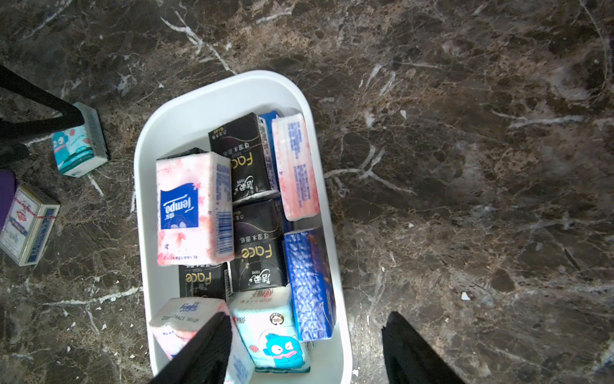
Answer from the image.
deeper of the spot at pixel (401, 363) and the spot at pixel (291, 71): The spot at pixel (291, 71).
the spot at pixel (65, 121) distance from lens: 19.3 cm.
sensor-to-spot at pixel (447, 114) distance: 19.2 cm.
farther of the spot at pixel (234, 56) and the spot at pixel (444, 159): The spot at pixel (234, 56).
